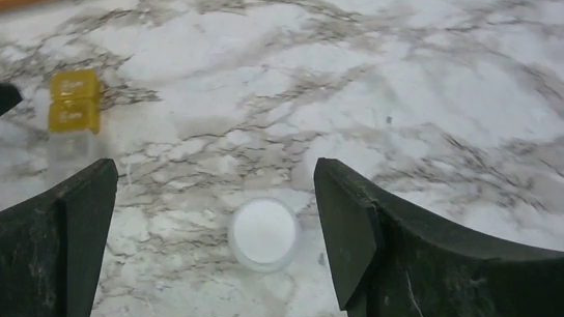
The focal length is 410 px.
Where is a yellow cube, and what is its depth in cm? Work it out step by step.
Position in the image: (79, 114)
Endpoints: (49, 116), (100, 116)
Span in pixels = 100 - 49 = 51 px
Physical span ≈ 4.3 cm
Depth = focal length × physical span / span in pixels = 410 × 4.3 / 51 = 34.6 cm
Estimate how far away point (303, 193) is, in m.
0.345
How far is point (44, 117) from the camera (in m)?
0.387
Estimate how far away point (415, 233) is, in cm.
7.9
